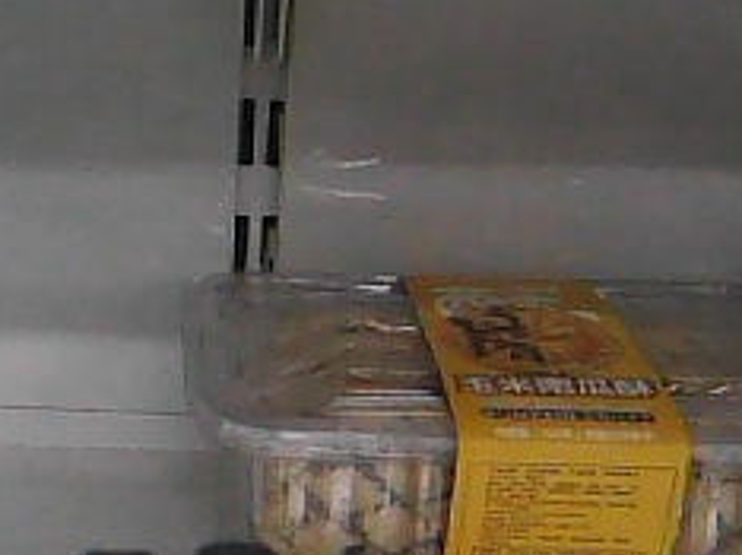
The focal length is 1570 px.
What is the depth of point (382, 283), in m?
0.632
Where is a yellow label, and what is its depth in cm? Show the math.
Location: (572, 436)
Endpoints: (457, 468), (691, 449)
Size in pixels = sqrt((691 - 457)^2 + (468 - 449)^2) = 235 px
Actual size ≈ 7.3 cm
Distance = focal length * actual size / size in pixels = 1570 * 7.3 / 235 = 48.8 cm
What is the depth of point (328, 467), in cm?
51.9
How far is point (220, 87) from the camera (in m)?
0.631
